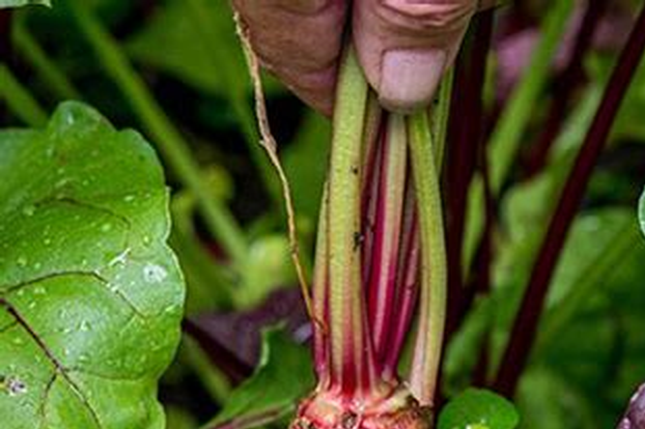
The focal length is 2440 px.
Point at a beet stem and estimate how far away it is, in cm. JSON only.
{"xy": [428, 262], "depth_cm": 54.2}
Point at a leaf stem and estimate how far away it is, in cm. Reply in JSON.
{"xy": [343, 241], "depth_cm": 52.5}
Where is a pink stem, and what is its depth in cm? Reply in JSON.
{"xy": [405, 289], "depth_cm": 55.2}
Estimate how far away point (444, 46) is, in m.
0.51
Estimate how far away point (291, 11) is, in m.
0.51
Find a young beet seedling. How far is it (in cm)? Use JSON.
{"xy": [370, 411], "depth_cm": 54.1}
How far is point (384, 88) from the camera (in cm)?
50.9
